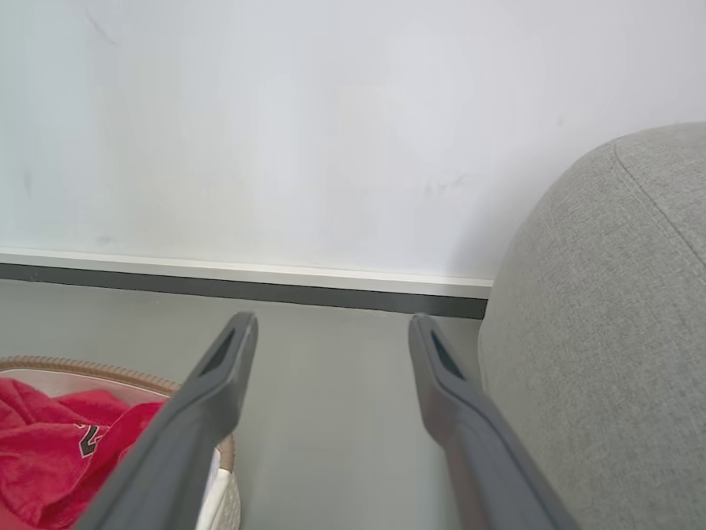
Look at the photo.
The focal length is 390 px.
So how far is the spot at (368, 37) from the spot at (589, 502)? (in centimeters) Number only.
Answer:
39.5
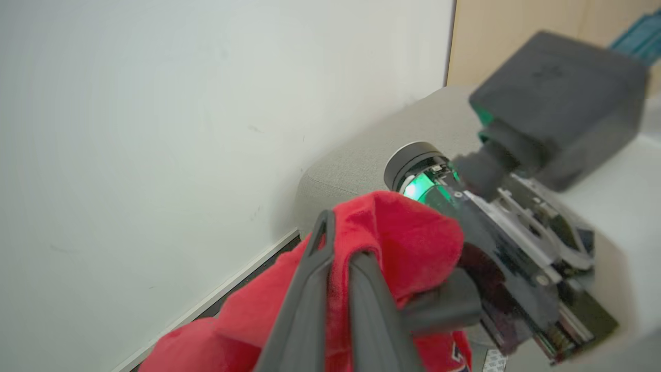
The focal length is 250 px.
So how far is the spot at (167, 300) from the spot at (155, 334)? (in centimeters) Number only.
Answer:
8.3
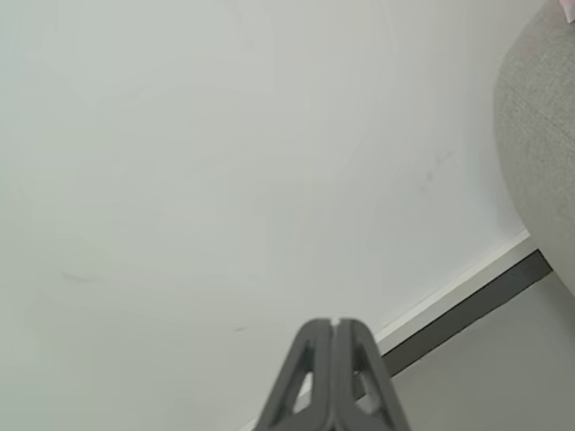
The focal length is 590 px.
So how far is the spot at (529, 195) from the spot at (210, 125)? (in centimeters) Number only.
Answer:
31.8
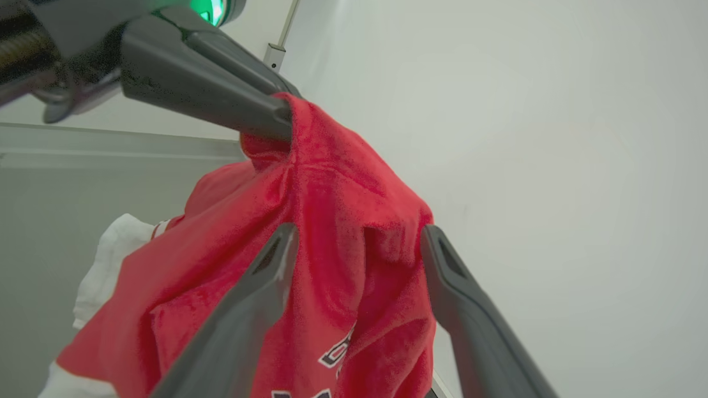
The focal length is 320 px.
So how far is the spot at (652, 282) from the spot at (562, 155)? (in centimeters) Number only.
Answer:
17.4
